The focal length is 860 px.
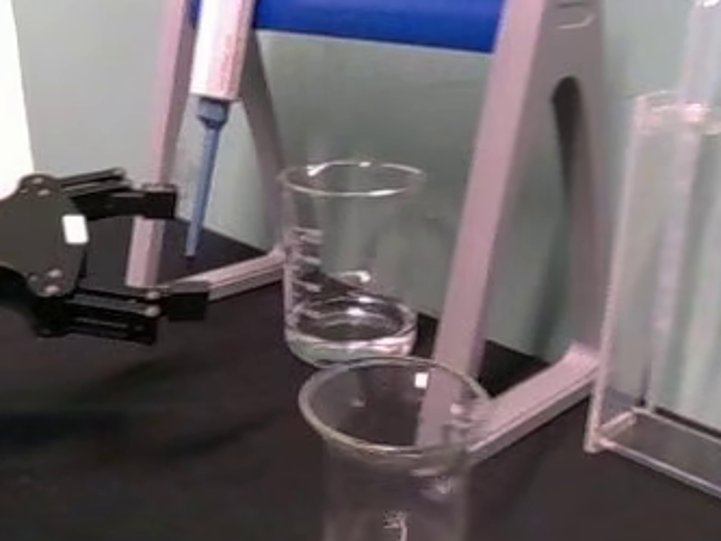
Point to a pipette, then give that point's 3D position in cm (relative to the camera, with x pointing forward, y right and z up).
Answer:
(219, 7), at (51.6, -8.4, 15.6)

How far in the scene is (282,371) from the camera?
1.762 ft

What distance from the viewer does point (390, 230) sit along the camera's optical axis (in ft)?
1.697

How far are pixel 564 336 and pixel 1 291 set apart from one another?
1.120 ft

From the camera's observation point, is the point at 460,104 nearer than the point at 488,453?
No

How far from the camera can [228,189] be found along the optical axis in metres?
0.777

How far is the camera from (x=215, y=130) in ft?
1.746

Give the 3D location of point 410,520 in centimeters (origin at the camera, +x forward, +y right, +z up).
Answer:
(19.4, 1.1, -5.8)

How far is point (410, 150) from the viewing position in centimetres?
61.2

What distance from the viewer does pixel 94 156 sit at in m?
0.971

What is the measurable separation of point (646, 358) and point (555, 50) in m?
0.177

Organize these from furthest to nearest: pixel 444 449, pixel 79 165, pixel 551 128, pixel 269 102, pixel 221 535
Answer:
pixel 79 165 > pixel 269 102 > pixel 551 128 > pixel 221 535 > pixel 444 449

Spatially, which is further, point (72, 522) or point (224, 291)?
point (224, 291)

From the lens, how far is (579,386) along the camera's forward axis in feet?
1.626

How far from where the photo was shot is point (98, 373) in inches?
20.75

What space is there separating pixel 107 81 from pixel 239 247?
0.276 metres

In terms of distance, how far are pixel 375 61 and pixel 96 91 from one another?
1.426 ft

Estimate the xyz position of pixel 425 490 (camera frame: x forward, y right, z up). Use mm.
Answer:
(190, 15, -50)
